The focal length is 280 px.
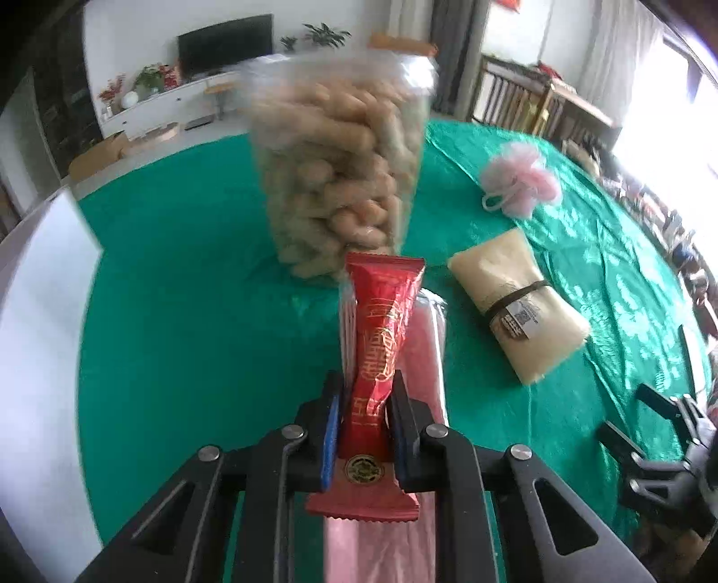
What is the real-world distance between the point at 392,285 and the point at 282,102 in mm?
106

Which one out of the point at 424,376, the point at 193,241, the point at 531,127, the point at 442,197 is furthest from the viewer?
the point at 531,127

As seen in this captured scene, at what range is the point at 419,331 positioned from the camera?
14.1 cm

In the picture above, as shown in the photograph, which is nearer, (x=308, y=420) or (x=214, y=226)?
(x=308, y=420)

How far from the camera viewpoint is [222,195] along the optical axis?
0.27m

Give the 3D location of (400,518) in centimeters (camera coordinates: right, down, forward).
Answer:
(1.4, 7.5, 7.5)

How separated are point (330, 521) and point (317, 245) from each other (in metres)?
0.17

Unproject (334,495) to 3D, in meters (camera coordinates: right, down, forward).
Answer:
(-0.010, 0.066, 0.079)

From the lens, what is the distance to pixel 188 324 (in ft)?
0.60

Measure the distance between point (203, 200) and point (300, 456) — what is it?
304 millimetres

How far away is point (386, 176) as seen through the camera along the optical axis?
5.66 inches

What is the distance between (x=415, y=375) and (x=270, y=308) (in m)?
0.12

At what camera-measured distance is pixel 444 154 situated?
35.9 cm

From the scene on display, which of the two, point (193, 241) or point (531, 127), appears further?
point (531, 127)

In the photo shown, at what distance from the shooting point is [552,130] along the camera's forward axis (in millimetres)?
1824

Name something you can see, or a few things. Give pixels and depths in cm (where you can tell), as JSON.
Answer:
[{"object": "folded cream cloth", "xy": [518, 304], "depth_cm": 17.3}, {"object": "long pink packet", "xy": [424, 354], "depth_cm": 13.5}, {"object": "white board", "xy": [41, 314]}]

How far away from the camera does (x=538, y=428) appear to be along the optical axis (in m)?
0.15

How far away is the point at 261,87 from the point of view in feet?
0.33
